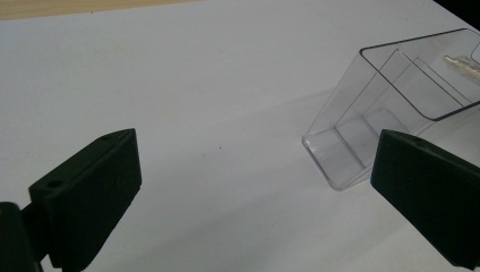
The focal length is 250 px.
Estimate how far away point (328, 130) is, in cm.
20.0
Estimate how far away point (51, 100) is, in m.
0.217
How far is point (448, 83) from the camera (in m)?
0.215
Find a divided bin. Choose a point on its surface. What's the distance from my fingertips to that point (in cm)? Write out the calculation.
Where the fingertips would meet: at (260, 152), depth ≈ 11.4 cm
Divided bin: at (409, 84), depth ≈ 17.9 cm
Forward = object depth − fingertip depth = 17.9 − 11.4 = 6.5 cm
Right of the fingertips ≈ 11.5 cm
Down from the fingertips ≈ -4.6 cm
Straight-line distance = √(forward² + right² + down²) = √(6.5² + 11.5² + (-4.6)²) = 14.0 cm
